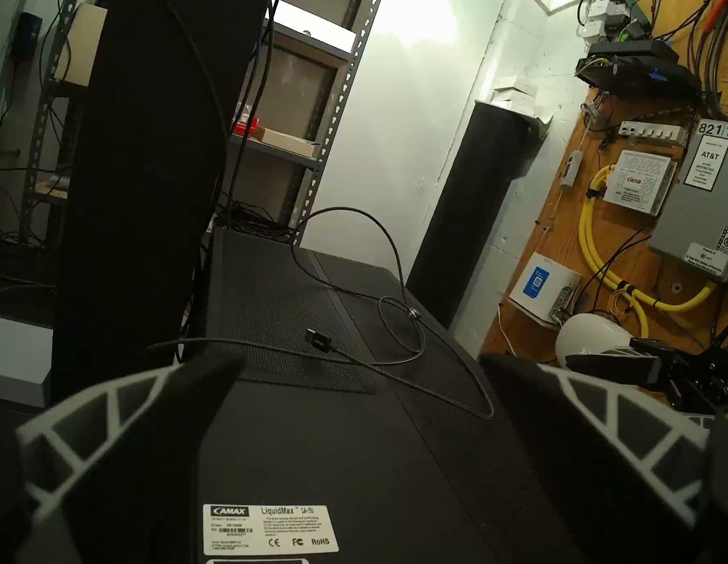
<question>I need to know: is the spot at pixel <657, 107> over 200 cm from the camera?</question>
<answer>No.</answer>
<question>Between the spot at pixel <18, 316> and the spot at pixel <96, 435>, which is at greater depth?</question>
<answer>The spot at pixel <18, 316>.</answer>
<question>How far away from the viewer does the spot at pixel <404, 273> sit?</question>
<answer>Approximately 202.6 cm.</answer>
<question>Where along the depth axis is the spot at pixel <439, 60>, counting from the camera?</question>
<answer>Approximately 166.2 cm.</answer>
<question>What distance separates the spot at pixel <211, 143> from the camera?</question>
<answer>Approximately 38.3 cm.</answer>
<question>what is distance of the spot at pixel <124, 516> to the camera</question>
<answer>Approximately 6.8 cm.</answer>
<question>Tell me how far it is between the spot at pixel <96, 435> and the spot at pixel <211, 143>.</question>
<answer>Approximately 37.2 cm.</answer>
